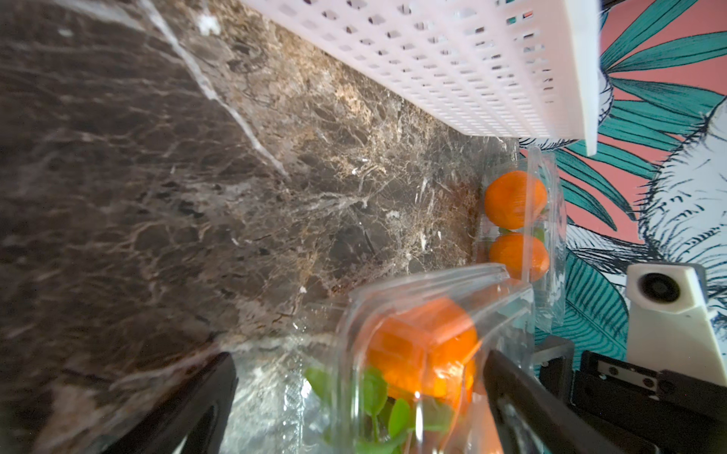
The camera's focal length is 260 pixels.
Prompt: To approach the orange at [506, 191] from its side facing toward the gripper, should you come in from the right or left, in the camera's view?
Response: left

Prompt: Suppose a toy car drives from the orange at [506, 191] straight to the photo's right side. Does it have to cross the middle of the photo?
Response: no

